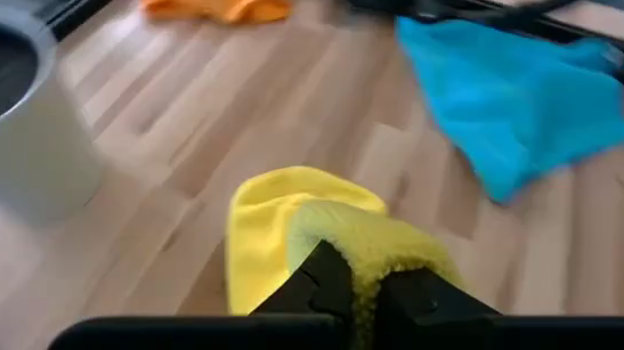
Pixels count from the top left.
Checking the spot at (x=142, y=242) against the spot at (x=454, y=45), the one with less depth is the spot at (x=142, y=242).
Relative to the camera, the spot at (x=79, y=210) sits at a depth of 354 mm.
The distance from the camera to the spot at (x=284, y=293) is 65 mm.
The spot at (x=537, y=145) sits 395 mm from the camera.
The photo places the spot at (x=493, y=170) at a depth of 372 mm.
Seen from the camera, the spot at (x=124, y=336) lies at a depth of 35 mm.
